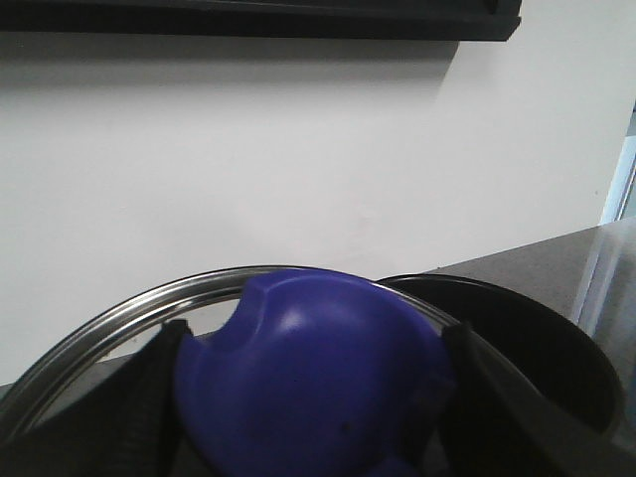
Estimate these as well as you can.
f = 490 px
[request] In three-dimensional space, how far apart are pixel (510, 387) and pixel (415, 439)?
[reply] Estimated: 2.3 centimeters.
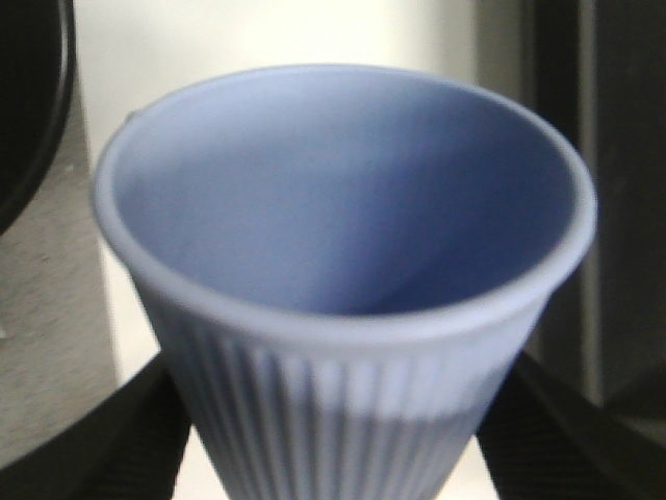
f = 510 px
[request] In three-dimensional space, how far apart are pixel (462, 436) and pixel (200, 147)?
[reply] Estimated: 8.2 centimeters.
